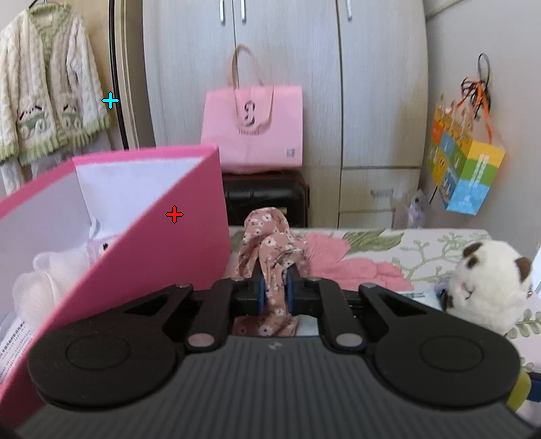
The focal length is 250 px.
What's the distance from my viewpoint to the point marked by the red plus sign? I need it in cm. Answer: roughly 13.4 cm
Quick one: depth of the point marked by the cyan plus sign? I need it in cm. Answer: roughly 86.8 cm
